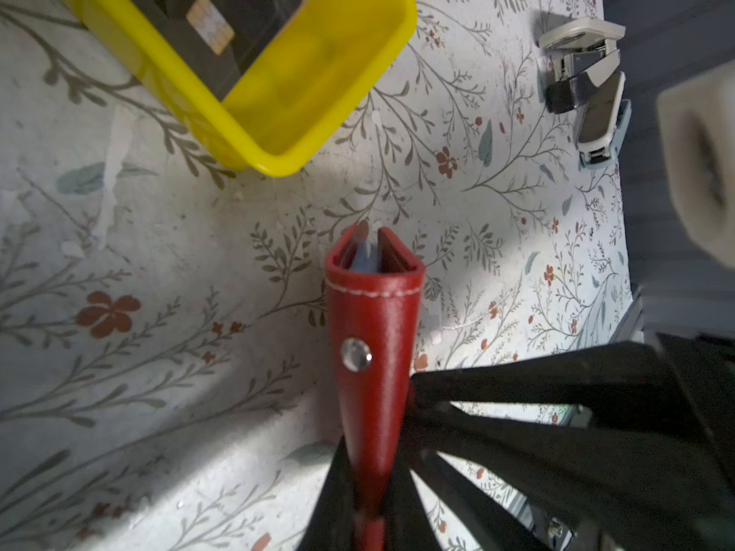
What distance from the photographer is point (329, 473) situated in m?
0.077

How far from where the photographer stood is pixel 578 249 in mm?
329

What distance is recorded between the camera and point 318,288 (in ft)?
0.450

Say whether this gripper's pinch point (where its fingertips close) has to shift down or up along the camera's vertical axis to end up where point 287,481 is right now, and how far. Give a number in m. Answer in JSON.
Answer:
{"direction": "down", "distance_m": 0.030}

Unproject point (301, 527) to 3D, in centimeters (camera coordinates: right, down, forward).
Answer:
(-2.9, 10.1, 13.2)

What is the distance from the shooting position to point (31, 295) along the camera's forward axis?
83 millimetres

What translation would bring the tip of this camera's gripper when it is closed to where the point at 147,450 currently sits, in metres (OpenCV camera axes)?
(-0.070, 0.002, 0.004)

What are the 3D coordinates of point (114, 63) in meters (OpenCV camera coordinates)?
(-0.077, -0.061, 0.094)

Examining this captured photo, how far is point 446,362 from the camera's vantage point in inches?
7.63

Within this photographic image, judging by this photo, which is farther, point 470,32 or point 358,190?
point 470,32

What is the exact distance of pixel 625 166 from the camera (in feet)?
1.483

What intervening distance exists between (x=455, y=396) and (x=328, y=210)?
0.089 meters

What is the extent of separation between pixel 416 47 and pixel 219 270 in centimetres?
15.9

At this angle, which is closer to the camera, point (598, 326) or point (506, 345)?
point (506, 345)

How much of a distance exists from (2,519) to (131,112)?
0.364ft

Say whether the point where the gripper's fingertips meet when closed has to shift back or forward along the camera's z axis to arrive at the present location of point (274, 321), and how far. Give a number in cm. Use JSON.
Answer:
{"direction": "forward", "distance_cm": 3.0}

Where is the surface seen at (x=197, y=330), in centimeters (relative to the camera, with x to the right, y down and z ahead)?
(-6.0, 1.8, 10.8)

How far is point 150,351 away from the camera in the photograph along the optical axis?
0.099 metres

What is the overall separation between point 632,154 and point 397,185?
468mm

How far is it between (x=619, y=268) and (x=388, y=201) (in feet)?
1.382

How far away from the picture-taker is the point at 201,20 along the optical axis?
0.278ft

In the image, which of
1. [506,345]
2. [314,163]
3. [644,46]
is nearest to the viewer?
[314,163]

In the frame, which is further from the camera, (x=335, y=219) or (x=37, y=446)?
(x=335, y=219)

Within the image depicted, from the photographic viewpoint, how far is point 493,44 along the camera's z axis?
8.92 inches

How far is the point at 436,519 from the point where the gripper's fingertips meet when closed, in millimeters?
134

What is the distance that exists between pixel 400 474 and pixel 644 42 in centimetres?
57.5

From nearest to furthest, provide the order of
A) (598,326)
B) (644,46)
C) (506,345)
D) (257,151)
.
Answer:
(257,151), (506,345), (598,326), (644,46)
